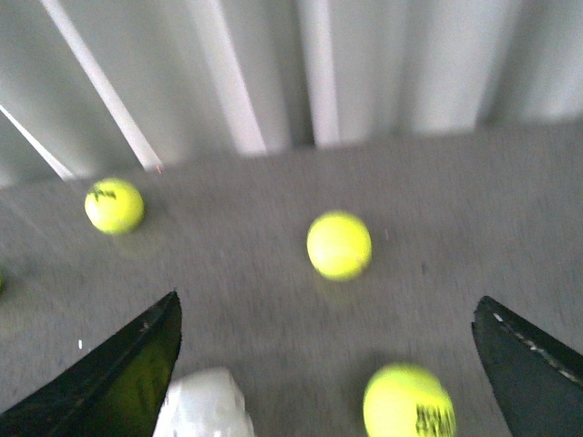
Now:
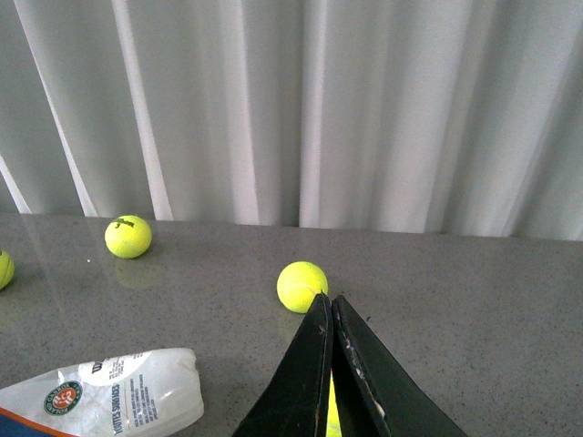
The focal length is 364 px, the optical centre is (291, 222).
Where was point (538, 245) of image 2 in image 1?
out of view
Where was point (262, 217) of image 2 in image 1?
[269, 142]
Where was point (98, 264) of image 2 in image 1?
[92, 245]
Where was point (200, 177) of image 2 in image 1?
[181, 108]
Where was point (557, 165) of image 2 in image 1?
out of view
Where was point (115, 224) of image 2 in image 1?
[93, 197]
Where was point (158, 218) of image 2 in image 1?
[145, 166]
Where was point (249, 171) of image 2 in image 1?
[239, 91]
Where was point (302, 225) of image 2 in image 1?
[319, 142]
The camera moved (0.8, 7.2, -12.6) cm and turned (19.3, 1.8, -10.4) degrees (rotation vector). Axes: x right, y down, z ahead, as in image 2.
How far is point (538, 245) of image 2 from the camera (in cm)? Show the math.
Match in image 1: out of view, so can't triangulate
Depth ≈ 64.0 cm
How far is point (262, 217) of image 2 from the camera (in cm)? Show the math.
Match in image 1: (269, 142)
Lens distortion: small
With the camera's turn undone = (269, 142) rotated by (-19.3, -1.8, 10.4) degrees = (261, 262)
Disparity in y = 262 - 217 = 45 px
Pixels from centre = 262 - 222 = 40 px
Depth = (focal length × move down - pixels from centre × move ahead) / disparity = (364 × 7.2 - 40 × (-12.6)) / 45 = (2620.8 - (-504)) / 45 = 3124.8 / 45 = 69.4 cm
